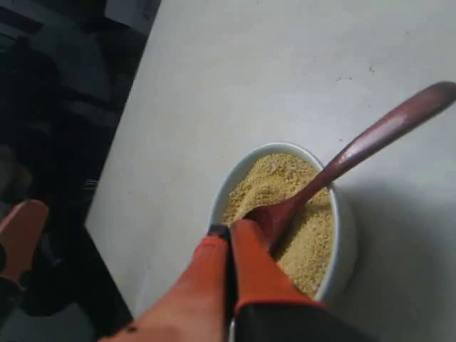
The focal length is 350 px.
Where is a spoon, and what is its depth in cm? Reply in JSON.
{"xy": [274, 217], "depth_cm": 23.1}
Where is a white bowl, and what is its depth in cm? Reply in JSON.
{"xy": [339, 270], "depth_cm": 18.8}
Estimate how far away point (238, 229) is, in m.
0.11
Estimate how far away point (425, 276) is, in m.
0.20
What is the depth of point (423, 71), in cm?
23.7
